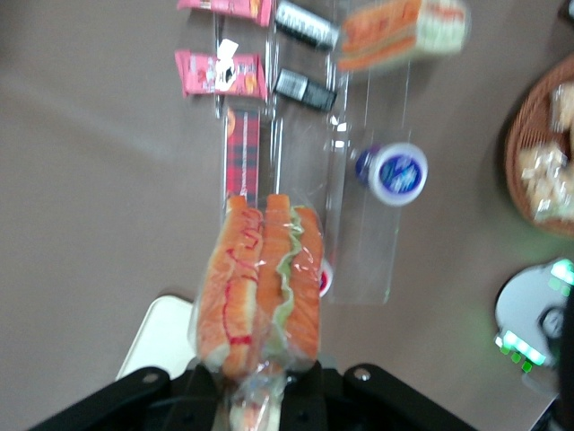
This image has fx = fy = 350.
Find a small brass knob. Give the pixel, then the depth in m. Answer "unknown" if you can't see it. unknown
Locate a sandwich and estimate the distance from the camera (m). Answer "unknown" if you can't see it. (262, 287), 0.131 meters
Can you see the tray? Yes.
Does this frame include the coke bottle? No.
